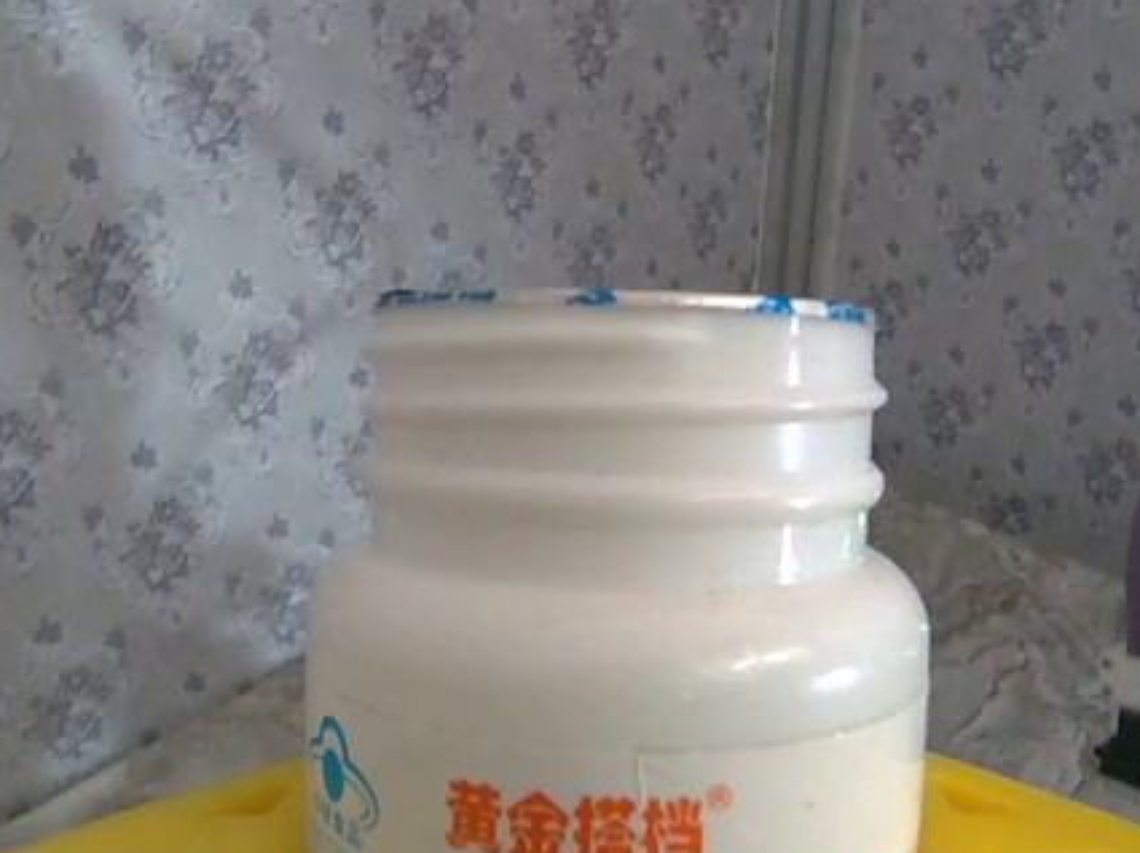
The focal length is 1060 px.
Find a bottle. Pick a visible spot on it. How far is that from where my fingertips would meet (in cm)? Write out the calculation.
Where the fingertips would meet: at (601, 813), depth ≈ 9.3 cm
Bottle: at (615, 580), depth ≈ 5.9 cm
Forward = object depth - fingertip depth = 5.9 - 9.3 = -3.4 cm
Right of the fingertips ≈ 0.0 cm
Down from the fingertips ≈ -2.6 cm
Straight-line distance = sqrt(forward^2 + right^2 + down^2) = sqrt((-3.4)^2 + 0.0^2 + (-2.6)^2) = 4.3 cm
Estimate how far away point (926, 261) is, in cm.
72.8
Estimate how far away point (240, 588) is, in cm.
53.0
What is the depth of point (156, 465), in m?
0.475
